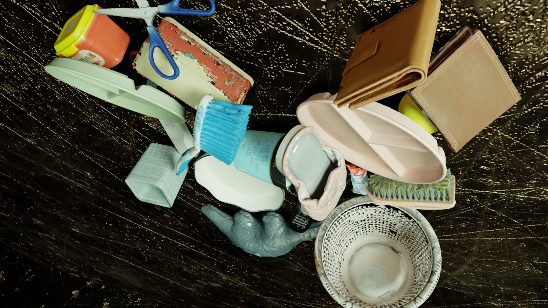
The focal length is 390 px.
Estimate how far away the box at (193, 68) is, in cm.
60.7
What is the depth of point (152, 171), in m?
0.827
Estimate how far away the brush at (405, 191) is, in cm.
67.4
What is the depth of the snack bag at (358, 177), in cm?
73.1
